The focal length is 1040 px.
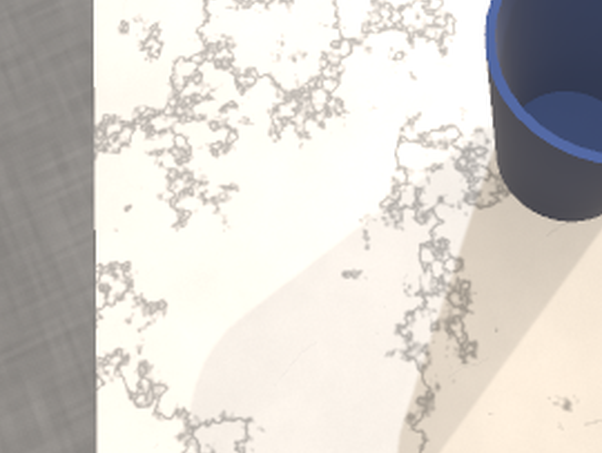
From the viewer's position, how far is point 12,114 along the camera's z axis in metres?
0.415

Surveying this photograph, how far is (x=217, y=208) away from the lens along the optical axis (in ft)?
1.301

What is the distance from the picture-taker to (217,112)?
0.406 m

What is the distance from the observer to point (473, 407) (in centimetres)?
37.0

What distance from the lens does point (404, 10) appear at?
410 millimetres

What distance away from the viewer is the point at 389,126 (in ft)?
1.307

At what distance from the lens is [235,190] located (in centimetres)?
39.8
